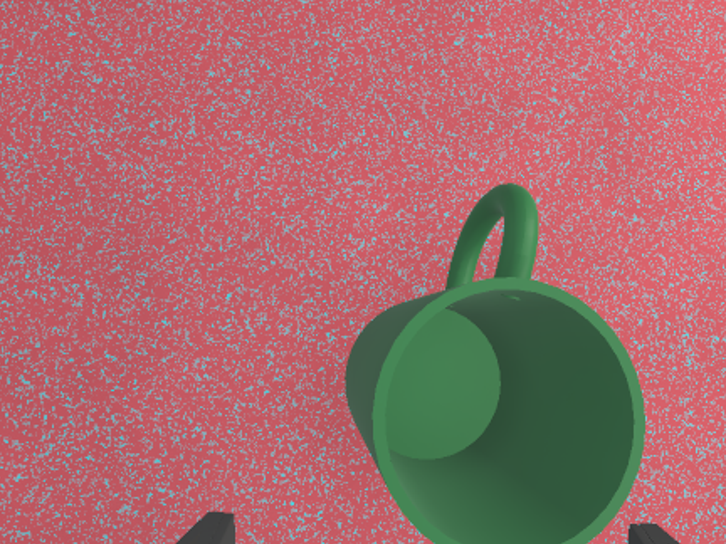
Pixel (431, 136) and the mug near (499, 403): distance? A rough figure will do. 5in
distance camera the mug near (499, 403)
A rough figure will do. 9in
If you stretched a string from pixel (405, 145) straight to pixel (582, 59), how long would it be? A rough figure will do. 4in
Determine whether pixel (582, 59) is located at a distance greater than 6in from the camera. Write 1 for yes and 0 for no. 1
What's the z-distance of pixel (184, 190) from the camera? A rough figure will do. 9in
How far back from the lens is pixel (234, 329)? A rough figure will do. 9in
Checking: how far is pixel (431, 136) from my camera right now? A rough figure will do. 10in
